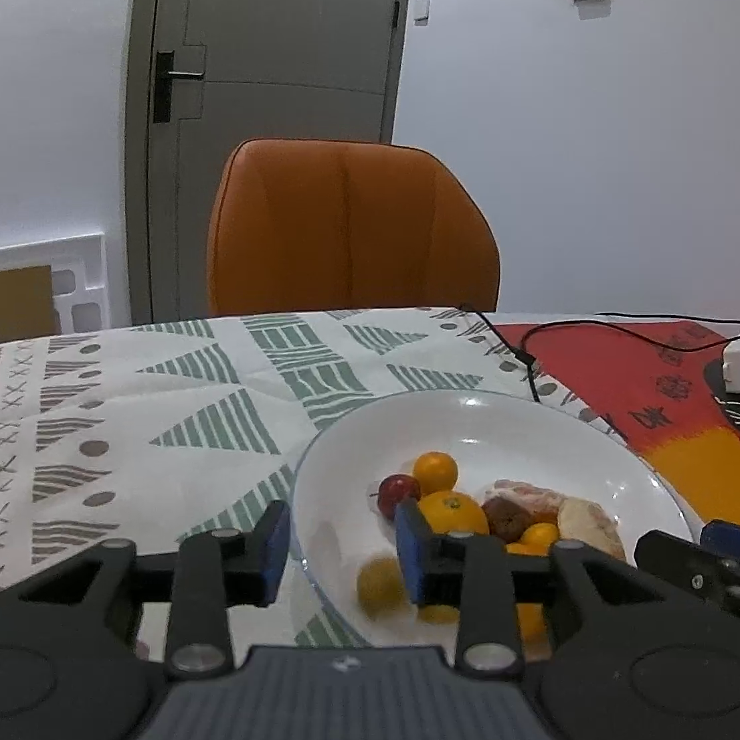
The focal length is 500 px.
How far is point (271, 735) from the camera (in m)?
0.04
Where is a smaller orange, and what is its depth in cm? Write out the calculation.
Pixel: (435, 471)
Opposite edges: (413, 478), (458, 467)
Size in pixels = √((458 − 413)² + (478 − 467)²) = 46 px
True size ≈ 2.5 cm
Distance from the camera = focal length × true size / size in pixels = 500 × 2.5 / 46 = 27.2 cm
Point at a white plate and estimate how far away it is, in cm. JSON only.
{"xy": [484, 429], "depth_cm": 29.2}
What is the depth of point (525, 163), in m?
1.04
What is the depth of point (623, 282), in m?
0.85
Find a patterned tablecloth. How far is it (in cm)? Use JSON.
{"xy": [16, 449], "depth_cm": 26.1}
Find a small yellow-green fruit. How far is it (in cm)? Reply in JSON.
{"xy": [381, 585], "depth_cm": 19.6}
